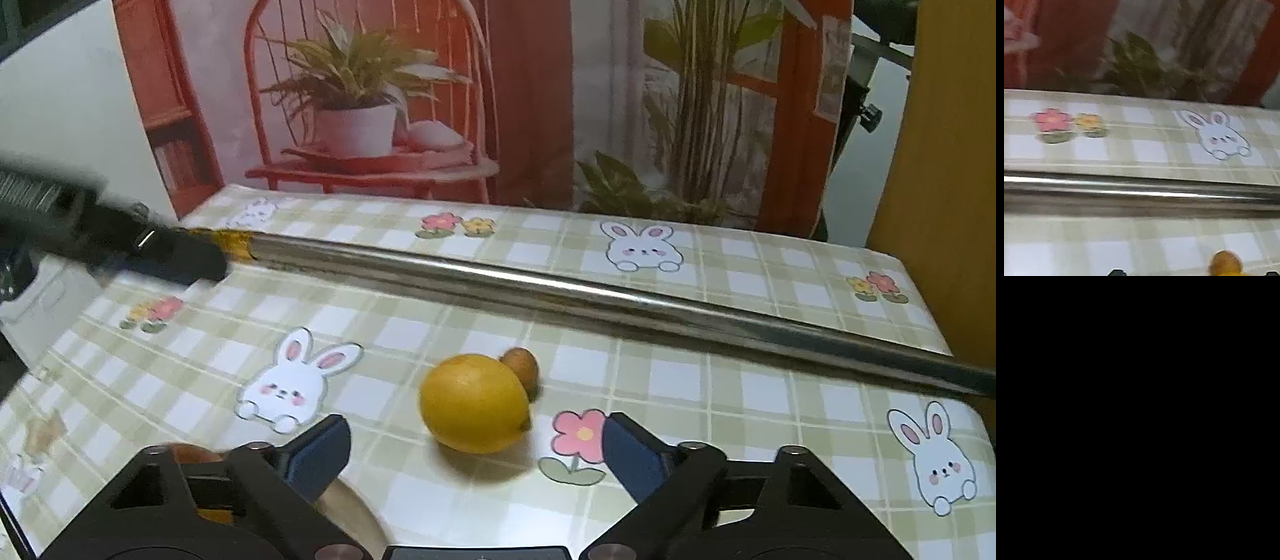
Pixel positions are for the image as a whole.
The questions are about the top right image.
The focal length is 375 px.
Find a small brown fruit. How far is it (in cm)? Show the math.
Pixel: (1224, 263)
Edge pixels: (1208, 266), (1240, 259)
Size in pixels = √((1240 − 1208)² + (266 − 259)²) = 33 px
Actual size ≈ 2.6 cm
Depth = focal length × actual size ÷ size in pixels = 375 × 2.6 ÷ 33 = 29.5 cm
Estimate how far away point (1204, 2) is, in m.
0.537
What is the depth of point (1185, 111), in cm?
44.4
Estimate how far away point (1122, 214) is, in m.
0.306
